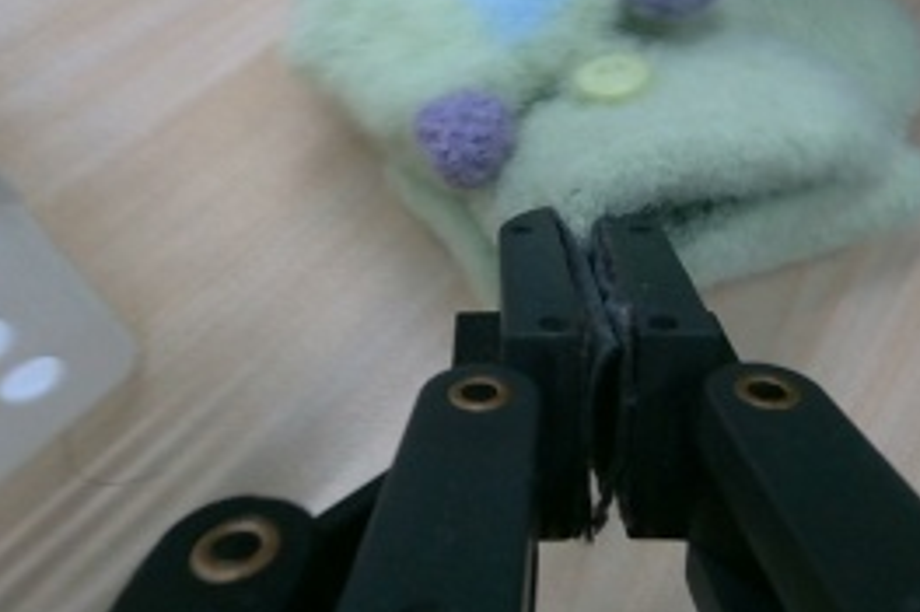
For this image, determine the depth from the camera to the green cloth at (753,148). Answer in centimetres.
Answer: 12.2 centimetres
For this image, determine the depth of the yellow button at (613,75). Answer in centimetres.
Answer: 12.6 centimetres
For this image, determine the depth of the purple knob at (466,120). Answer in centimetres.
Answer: 12.0 centimetres
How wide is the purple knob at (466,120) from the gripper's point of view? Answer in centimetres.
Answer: 1.5 centimetres
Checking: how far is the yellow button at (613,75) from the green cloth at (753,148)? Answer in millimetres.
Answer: 26 millimetres
